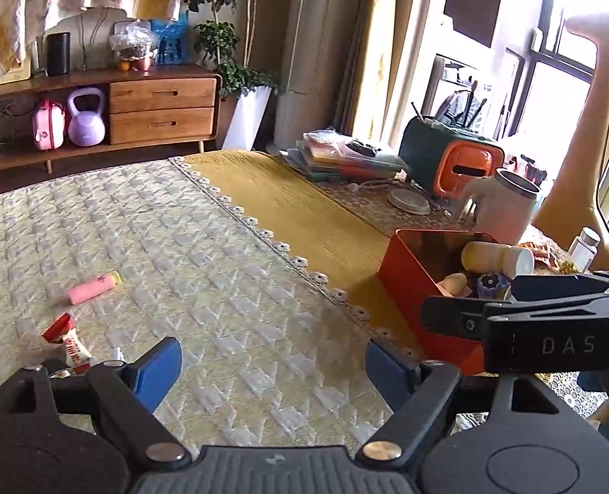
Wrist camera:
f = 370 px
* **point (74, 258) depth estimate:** 0.38 m
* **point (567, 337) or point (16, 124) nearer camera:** Point (567, 337)
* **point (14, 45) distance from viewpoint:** 1.06 m
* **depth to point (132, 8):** 1.32 m
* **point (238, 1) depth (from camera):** 1.52 m
